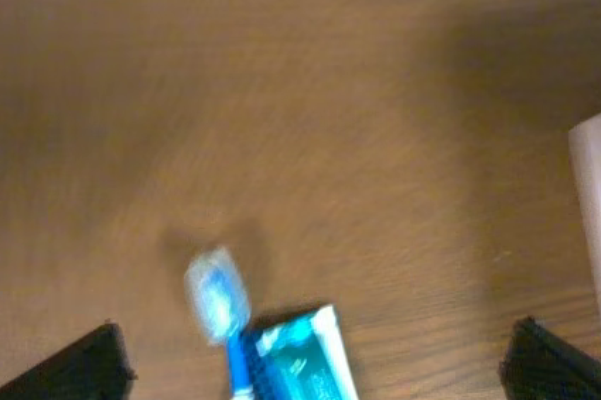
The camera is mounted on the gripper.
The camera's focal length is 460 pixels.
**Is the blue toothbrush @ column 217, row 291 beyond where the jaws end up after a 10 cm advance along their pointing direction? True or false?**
False

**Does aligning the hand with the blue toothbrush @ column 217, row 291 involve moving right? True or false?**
False

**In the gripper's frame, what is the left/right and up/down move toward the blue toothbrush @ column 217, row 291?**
Left by 4.2 cm, down by 5.2 cm

